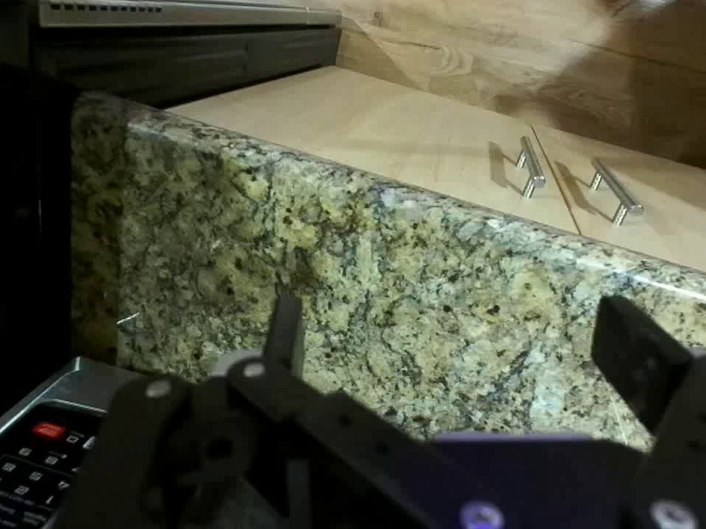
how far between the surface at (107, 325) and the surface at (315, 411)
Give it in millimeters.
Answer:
415 mm.
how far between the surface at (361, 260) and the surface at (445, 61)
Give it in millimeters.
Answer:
720 mm.
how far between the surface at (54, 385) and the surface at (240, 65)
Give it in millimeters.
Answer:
374 mm.
